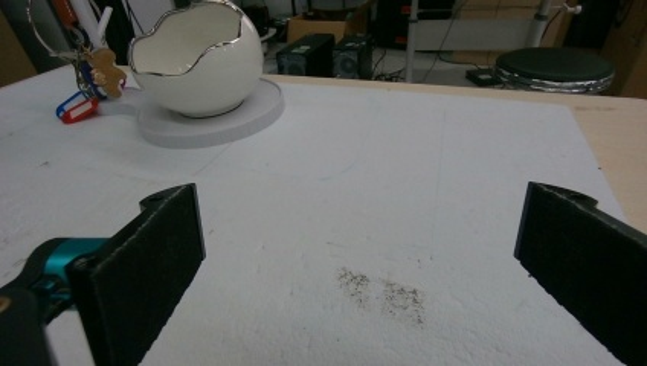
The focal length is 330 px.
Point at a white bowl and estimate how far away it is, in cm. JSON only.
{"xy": [218, 70], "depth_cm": 30.9}
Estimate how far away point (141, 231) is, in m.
0.065
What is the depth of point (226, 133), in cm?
33.3
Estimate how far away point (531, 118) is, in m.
0.338
